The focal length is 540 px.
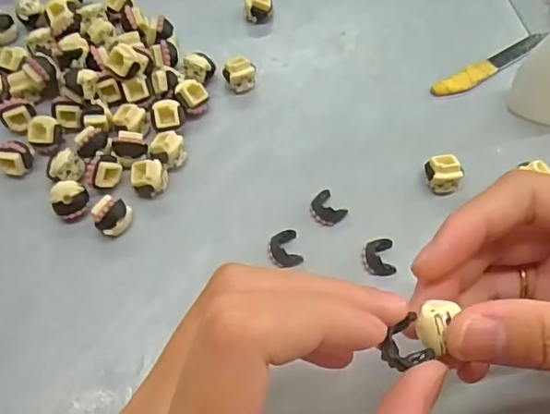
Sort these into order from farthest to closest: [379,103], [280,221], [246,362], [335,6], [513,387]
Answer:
[335,6] > [379,103] > [280,221] > [513,387] > [246,362]

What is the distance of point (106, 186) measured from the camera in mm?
245

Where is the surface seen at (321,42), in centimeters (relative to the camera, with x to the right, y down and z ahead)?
(2.6, -9.0, 29.4)

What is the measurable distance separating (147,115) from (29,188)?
0.213ft

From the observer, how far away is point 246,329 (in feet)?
0.36

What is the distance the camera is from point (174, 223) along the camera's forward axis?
0.802 ft

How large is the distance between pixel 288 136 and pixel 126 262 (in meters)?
0.10

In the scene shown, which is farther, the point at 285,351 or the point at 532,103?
the point at 532,103

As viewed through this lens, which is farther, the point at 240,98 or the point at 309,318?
the point at 240,98

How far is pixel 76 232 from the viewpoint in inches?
9.53

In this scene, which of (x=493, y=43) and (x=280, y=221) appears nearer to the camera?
(x=280, y=221)

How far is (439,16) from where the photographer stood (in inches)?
11.74

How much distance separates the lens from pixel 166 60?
0.896 feet

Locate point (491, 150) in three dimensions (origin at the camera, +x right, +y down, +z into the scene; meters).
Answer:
(0.105, -0.028, 0.260)

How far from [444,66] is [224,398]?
0.23 metres

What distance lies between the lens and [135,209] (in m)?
0.24

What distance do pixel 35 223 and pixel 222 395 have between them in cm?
17.1

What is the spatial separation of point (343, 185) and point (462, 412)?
0.11 m

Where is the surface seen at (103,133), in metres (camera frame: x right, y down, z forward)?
(-0.080, -0.034, 0.252)

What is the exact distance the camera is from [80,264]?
235 mm

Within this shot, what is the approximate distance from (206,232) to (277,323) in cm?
13.4

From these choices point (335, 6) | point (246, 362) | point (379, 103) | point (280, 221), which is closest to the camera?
point (246, 362)

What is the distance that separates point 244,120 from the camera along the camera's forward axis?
0.27 m
